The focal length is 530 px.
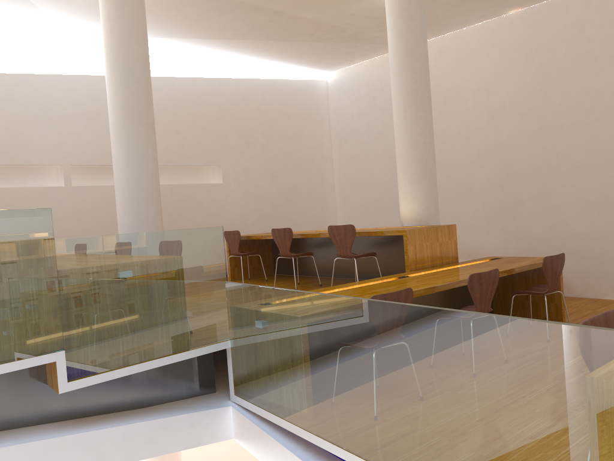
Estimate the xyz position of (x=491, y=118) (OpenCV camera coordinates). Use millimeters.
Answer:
(2381, -1444, 6867)

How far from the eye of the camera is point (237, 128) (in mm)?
8006

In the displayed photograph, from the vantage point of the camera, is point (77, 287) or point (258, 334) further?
point (258, 334)

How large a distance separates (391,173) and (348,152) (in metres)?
1.01

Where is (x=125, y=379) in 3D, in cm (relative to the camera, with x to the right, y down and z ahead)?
(-114, 93, 333)

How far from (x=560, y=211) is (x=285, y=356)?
4591 mm

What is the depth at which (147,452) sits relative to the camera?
3.14m

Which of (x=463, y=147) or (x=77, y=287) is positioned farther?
(x=463, y=147)

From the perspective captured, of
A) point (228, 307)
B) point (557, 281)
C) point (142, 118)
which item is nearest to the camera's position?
point (228, 307)

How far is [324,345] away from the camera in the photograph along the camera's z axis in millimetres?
2713

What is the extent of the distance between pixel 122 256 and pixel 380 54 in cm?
621

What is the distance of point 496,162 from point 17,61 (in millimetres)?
5981

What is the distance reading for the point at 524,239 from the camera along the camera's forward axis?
6642 mm

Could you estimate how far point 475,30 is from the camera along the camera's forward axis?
695cm

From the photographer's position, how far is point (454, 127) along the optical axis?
7296 mm

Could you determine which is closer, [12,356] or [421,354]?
[421,354]

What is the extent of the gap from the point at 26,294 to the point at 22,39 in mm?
4790

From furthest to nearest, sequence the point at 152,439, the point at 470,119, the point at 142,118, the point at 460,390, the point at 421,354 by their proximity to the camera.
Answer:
the point at 470,119, the point at 142,118, the point at 152,439, the point at 421,354, the point at 460,390

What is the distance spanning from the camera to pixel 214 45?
7274 mm

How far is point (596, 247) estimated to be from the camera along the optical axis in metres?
5.99

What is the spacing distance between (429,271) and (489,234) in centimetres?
263

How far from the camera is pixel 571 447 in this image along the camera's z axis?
1668mm

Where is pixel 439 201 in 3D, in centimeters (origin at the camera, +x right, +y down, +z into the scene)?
(189, -41, 758)
